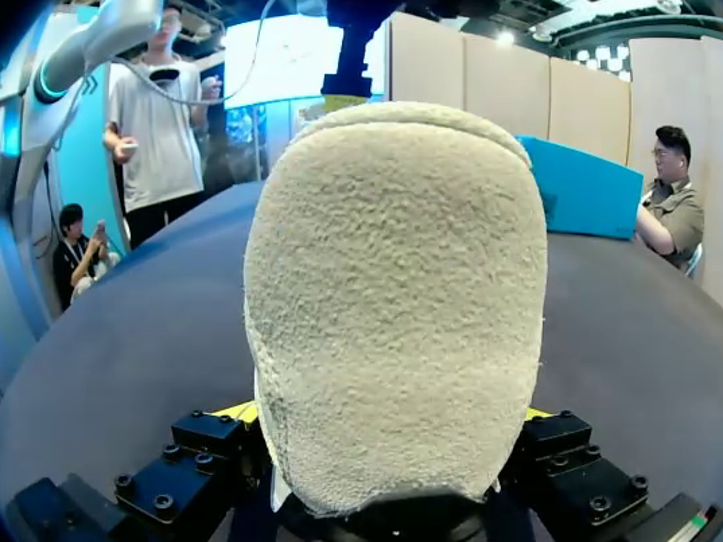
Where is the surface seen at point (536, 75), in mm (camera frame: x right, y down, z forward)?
(1417, -1721, 1640)

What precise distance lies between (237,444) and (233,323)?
141mm

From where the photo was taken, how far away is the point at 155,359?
15.8 cm

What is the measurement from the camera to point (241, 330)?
18.8cm

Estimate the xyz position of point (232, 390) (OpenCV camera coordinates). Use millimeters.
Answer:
(-74, 65, 138)

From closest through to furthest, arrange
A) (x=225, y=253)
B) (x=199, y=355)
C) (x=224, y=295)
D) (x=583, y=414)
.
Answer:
(x=583, y=414) < (x=199, y=355) < (x=224, y=295) < (x=225, y=253)

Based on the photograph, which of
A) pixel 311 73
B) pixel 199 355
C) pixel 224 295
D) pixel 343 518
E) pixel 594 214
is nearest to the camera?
pixel 343 518

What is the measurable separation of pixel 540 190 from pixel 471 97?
6.659 ft

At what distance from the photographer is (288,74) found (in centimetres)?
147.4

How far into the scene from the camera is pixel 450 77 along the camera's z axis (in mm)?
1711

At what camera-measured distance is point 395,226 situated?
0.163 feet

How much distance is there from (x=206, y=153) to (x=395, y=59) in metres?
1.530

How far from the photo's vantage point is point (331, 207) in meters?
0.051

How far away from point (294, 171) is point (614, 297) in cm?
31.0

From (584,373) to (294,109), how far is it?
2.169 metres

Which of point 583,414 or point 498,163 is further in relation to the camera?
point 583,414

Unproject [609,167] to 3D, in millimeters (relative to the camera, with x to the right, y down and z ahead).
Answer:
(400, -187, 311)

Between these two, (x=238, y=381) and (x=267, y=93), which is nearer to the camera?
(x=238, y=381)

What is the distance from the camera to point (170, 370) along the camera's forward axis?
0.150 meters

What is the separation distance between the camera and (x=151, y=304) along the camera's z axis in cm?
22.4

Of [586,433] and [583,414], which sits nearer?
[586,433]

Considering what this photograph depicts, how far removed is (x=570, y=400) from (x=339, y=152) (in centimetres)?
16.5

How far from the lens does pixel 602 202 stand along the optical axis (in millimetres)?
341
